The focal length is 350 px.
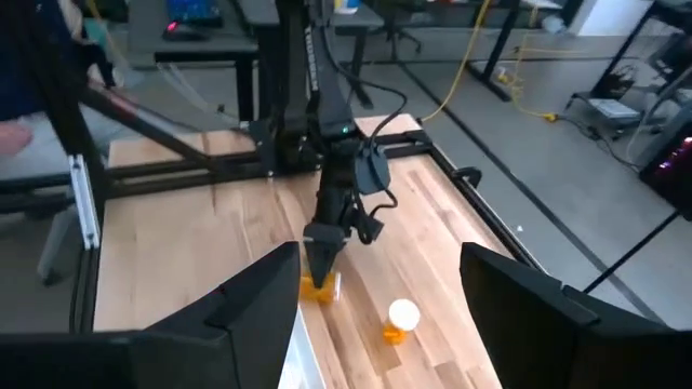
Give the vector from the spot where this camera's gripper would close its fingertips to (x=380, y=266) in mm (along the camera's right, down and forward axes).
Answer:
(42, 112, 538)

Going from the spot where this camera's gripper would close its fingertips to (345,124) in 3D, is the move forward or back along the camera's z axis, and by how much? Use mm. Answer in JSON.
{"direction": "forward", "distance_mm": 434}

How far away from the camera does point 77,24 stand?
1.274 m

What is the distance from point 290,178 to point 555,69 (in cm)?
440.2

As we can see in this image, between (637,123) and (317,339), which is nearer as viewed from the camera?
(317,339)

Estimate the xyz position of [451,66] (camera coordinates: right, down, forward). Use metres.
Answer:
(1.053, -1.366, 3.682)

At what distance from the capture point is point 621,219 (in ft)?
7.517

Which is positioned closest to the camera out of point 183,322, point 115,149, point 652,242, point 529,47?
point 183,322

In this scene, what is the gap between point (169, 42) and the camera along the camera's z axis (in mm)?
1022

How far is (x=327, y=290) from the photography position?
56.9 cm

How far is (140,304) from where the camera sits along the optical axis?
1.737ft

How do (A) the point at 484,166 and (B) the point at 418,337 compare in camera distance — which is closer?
(B) the point at 418,337

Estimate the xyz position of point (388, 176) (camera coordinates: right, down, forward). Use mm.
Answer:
(54, -28, 512)

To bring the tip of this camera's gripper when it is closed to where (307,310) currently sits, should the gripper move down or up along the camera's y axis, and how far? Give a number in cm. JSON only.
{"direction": "down", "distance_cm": 16.7}

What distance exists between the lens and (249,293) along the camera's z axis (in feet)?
0.234

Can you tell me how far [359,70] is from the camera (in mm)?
3013

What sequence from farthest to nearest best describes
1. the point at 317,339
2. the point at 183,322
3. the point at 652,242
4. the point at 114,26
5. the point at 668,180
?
the point at 114,26
the point at 668,180
the point at 652,242
the point at 317,339
the point at 183,322

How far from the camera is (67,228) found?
1.472 metres

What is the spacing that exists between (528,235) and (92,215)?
2104mm

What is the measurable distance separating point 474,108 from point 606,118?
1310 millimetres

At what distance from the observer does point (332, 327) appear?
550 mm

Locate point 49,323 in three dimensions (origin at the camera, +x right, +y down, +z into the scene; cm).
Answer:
(-114.5, 48.4, 130.8)

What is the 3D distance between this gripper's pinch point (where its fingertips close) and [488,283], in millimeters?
33

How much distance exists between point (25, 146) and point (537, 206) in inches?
98.43

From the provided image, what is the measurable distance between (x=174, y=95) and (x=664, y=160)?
12.030 ft

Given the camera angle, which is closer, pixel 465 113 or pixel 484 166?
pixel 484 166

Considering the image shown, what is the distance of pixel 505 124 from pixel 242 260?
9.500ft
